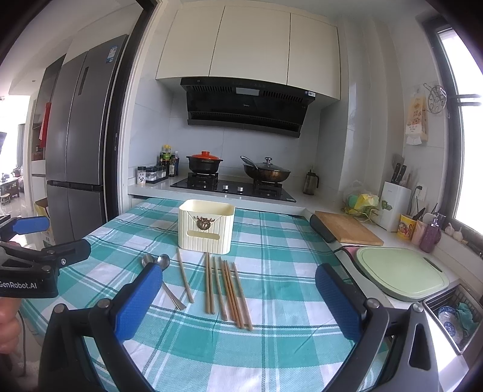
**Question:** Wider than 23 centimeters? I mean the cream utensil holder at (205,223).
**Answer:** no

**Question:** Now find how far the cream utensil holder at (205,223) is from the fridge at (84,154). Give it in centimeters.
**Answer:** 104.1 centimeters

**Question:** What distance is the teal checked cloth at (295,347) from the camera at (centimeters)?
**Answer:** 24.9 centimeters

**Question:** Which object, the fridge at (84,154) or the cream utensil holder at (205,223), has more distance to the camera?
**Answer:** the fridge

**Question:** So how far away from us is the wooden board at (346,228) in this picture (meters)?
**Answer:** 0.651 meters

